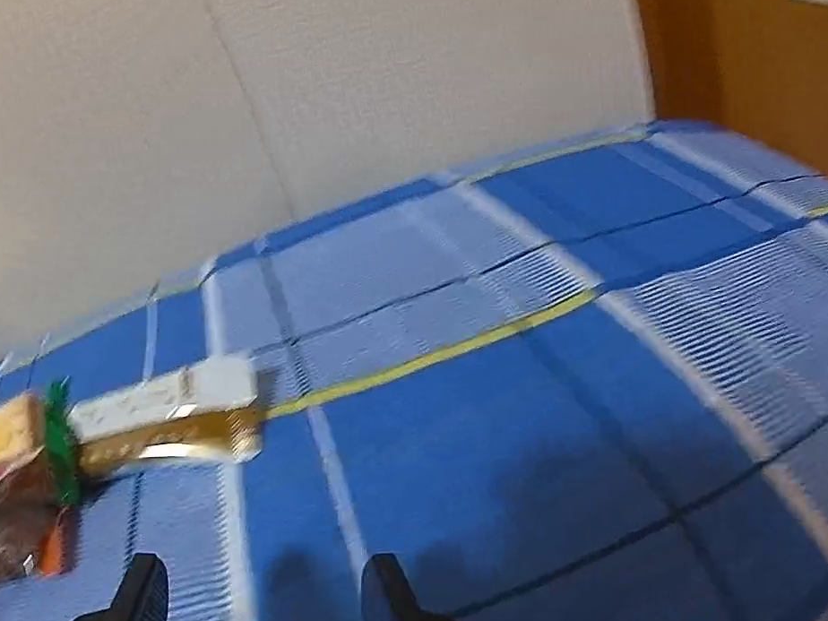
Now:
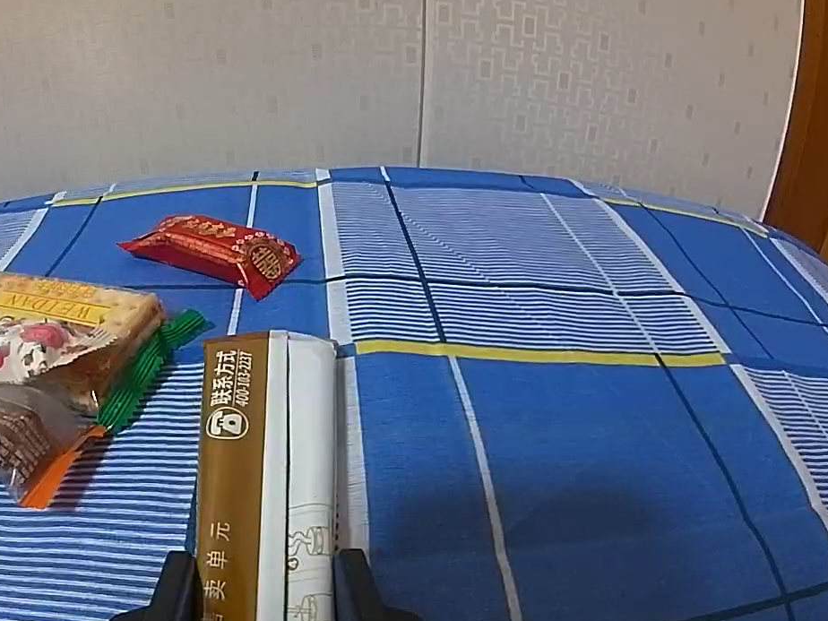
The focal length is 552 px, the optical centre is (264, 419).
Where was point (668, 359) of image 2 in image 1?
[533, 319]
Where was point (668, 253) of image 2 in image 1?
[531, 208]
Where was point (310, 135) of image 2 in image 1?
[194, 234]
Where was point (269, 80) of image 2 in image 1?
[140, 199]
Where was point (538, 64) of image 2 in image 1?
[365, 81]
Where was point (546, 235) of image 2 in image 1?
[406, 246]
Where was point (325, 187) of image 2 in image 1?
[211, 280]
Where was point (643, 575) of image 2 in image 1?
[505, 541]
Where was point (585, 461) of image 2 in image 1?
[440, 455]
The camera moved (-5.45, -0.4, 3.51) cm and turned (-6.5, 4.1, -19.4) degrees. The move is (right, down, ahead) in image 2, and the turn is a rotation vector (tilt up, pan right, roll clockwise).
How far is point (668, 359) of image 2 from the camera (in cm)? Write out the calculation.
Match in image 1: (533, 319)
Lens distortion: too large to triangulate
Depth by eye ≈ 17.6 cm
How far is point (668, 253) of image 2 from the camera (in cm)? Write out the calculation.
Match in image 1: (531, 208)
Lens distortion: too large to triangulate
Depth by eye ≈ 23.3 cm
